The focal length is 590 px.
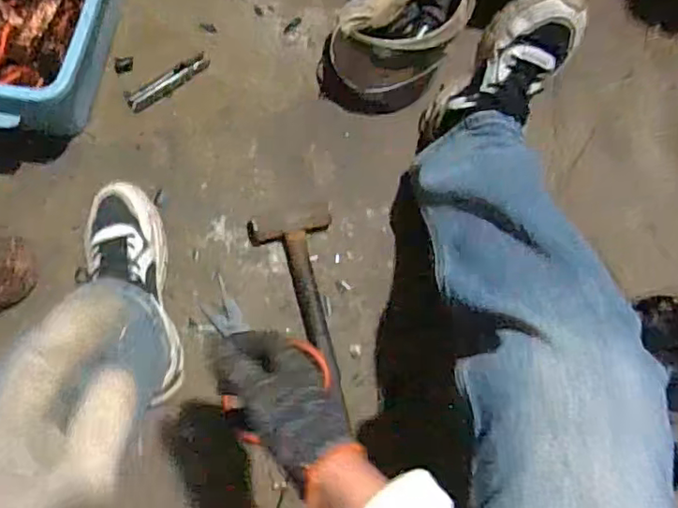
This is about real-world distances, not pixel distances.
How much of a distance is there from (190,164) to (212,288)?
0.17 meters

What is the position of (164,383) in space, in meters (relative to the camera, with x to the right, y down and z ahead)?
(-0.204, 0.150, 0.677)

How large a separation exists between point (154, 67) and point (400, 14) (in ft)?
1.11

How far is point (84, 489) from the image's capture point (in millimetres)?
235

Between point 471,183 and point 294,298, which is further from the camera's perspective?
point 294,298

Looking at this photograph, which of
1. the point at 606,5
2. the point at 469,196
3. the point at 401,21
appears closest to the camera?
the point at 469,196

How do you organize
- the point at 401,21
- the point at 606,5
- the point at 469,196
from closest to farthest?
the point at 469,196
the point at 401,21
the point at 606,5

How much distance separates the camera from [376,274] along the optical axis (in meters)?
0.79

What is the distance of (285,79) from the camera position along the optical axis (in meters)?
0.82

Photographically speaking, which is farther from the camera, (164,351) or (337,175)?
(337,175)

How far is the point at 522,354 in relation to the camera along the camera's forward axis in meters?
0.46

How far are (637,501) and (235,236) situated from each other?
52.5 cm

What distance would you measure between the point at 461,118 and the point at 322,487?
1.601 feet

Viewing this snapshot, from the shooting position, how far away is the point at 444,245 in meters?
0.64

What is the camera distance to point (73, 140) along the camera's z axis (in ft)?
2.44

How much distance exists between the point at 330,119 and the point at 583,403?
20.13 inches

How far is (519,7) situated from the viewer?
65.7 cm

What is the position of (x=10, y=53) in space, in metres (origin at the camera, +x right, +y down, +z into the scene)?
(-0.386, -0.236, 0.652)

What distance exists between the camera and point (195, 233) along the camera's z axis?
2.514 ft

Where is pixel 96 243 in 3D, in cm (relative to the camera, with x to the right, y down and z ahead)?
(-28.6, -1.2, 67.2)

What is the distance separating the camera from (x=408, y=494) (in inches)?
15.24

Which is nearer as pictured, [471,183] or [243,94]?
[471,183]

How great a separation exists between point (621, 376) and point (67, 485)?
0.36 m
